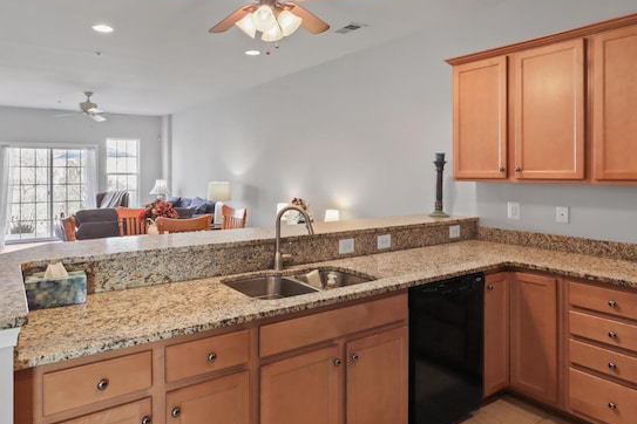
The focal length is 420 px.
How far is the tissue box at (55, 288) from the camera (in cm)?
175.8
